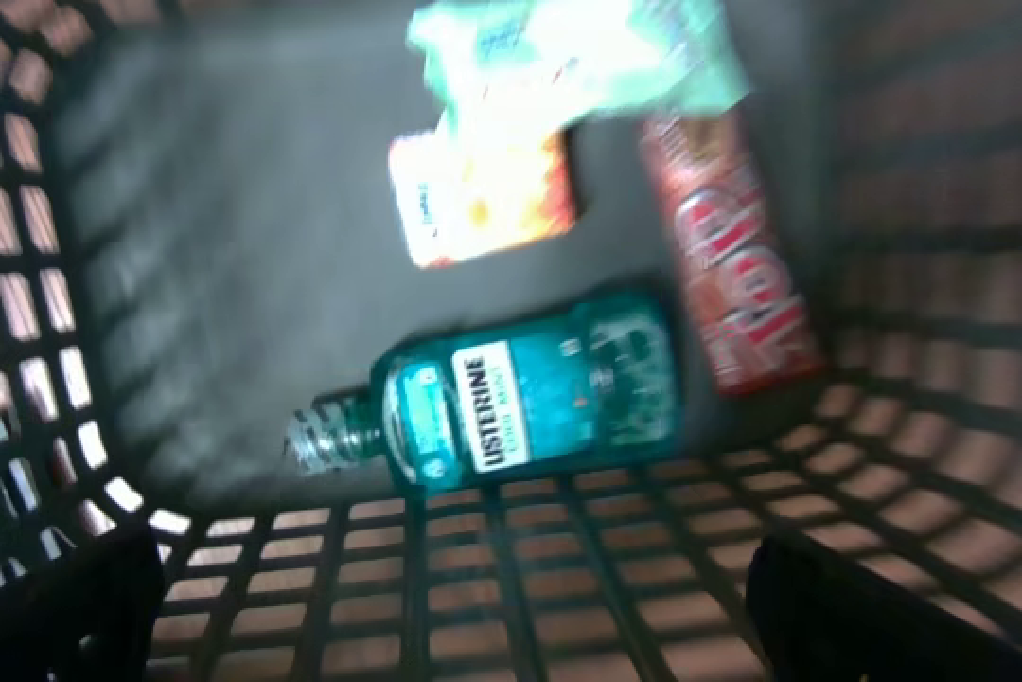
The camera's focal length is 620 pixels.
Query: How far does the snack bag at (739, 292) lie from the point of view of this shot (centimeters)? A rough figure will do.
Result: 29
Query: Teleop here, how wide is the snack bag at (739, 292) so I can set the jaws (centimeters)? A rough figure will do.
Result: 4
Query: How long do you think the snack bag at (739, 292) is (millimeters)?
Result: 130
